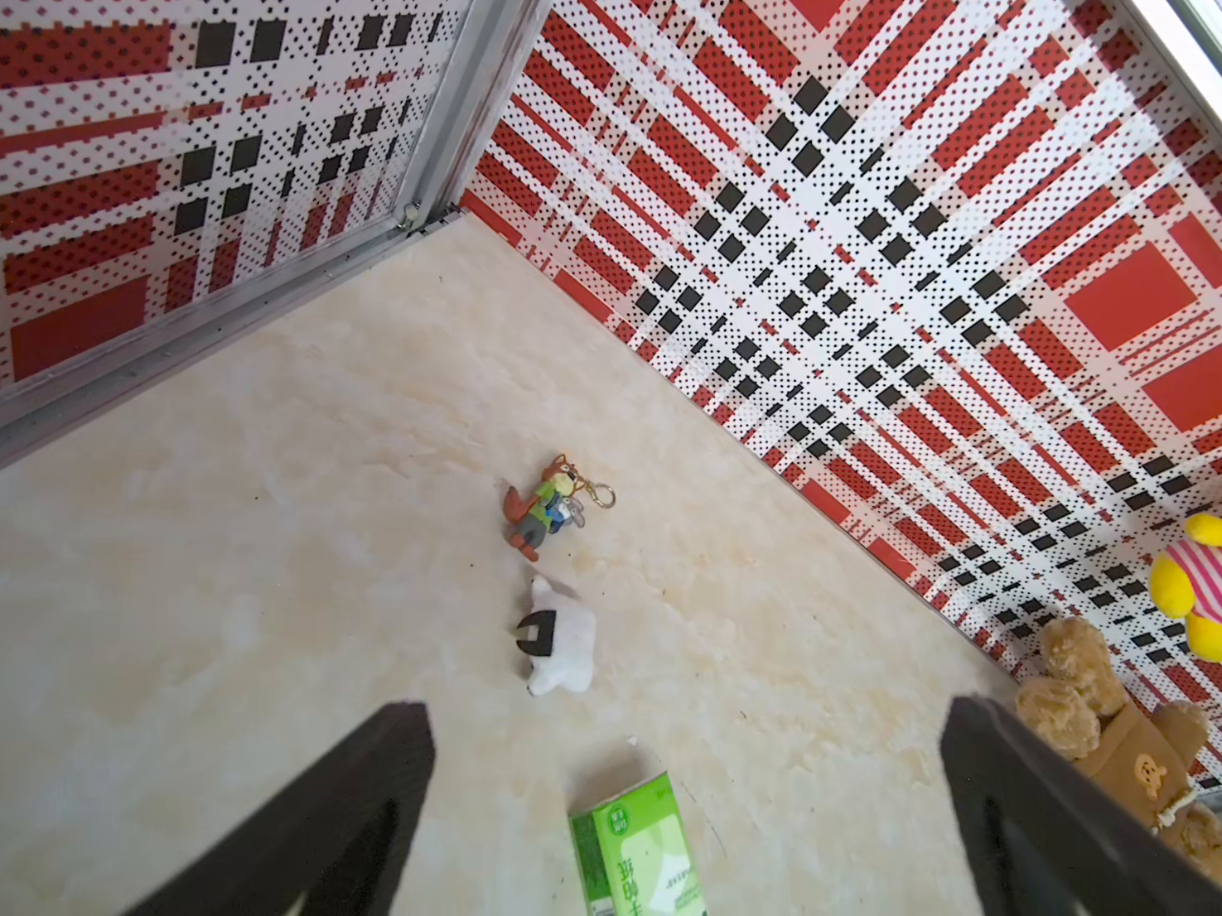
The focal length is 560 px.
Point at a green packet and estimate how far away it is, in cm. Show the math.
Position in the image: (635, 865)
Opposite edges: (580, 873), (687, 844)
Apparent size = sqrt((687 - 580)**2 + (873 - 844)**2) = 111 px
Actual size ~ 5.7 cm
Depth = focal length * actual size / apparent size = 560 * 5.7 / 111 = 28.8 cm
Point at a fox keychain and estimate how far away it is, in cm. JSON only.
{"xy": [536, 513], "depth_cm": 37.3}
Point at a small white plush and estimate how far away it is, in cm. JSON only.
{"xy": [557, 648], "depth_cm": 32.2}
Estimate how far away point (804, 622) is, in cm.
51.8
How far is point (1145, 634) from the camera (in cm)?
67.7
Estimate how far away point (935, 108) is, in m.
0.433
